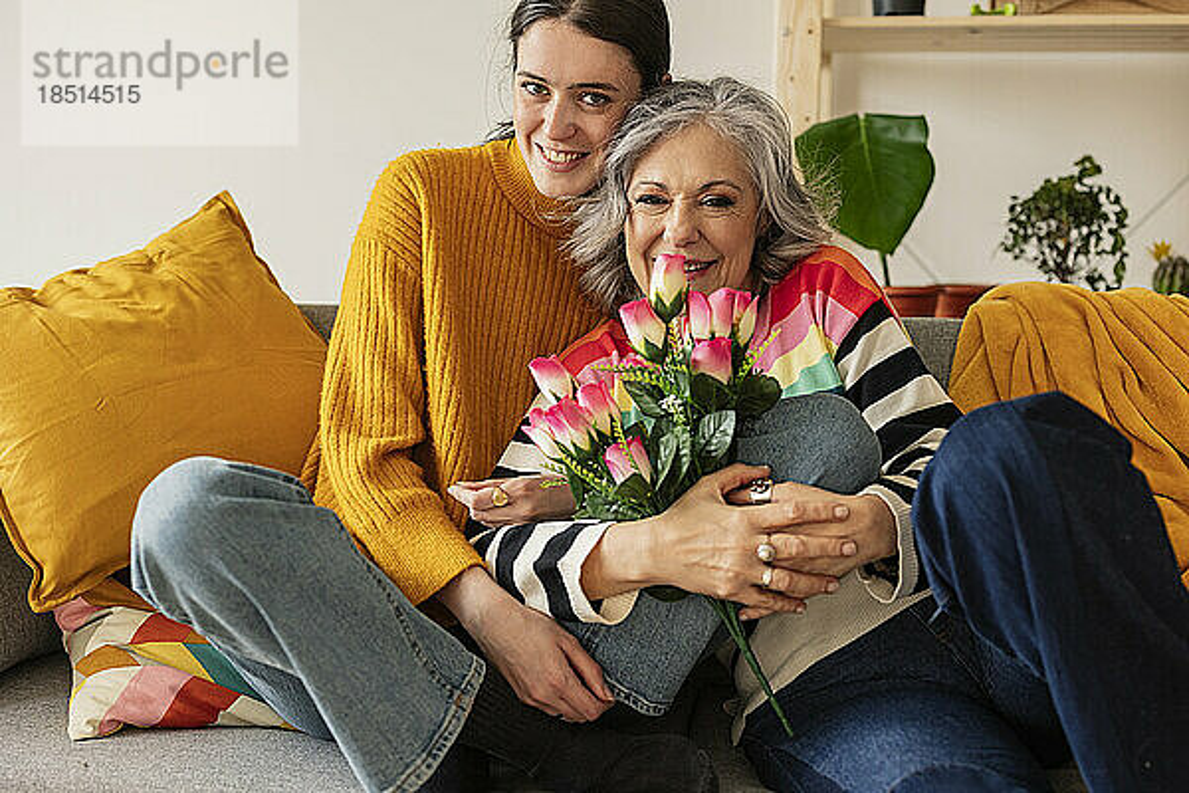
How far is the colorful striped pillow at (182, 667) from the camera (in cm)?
147.7
